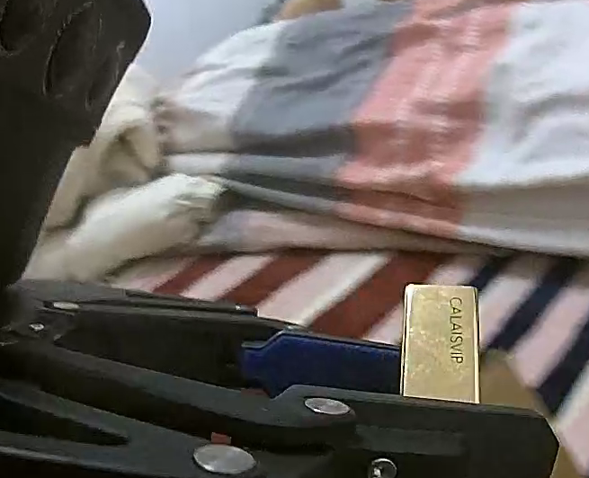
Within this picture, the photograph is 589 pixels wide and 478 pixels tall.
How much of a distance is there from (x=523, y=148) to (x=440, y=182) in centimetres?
9.3

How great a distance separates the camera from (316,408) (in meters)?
0.078

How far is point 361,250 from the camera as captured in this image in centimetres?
64.2

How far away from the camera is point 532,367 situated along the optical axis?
15.19 inches

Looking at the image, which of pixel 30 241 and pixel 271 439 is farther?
pixel 30 241

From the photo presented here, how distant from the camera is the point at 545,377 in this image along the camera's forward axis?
37.2 centimetres

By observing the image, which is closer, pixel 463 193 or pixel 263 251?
pixel 463 193

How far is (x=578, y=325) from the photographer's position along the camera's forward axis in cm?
41.4

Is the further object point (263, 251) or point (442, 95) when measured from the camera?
point (263, 251)

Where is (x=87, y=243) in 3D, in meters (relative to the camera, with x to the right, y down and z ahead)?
(-0.313, -0.006, 0.799)

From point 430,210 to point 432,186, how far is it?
0.027m

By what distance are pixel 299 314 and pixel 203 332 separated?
429mm

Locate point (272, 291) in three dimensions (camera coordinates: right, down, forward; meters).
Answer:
(-0.025, 0.058, 0.618)

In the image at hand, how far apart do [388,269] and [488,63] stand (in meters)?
0.263

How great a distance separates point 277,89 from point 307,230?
218 millimetres

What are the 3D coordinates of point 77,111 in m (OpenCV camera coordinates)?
(-0.043, -0.026, 0.102)

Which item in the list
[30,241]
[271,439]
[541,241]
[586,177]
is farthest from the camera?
[541,241]

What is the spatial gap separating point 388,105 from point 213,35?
217.3 centimetres

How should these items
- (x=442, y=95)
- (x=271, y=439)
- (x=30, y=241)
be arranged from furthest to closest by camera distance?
(x=442, y=95) → (x=30, y=241) → (x=271, y=439)

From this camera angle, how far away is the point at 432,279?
1.796ft

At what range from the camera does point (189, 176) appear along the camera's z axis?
31.38 inches

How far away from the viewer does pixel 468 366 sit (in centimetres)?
11.4

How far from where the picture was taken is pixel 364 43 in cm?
71.3
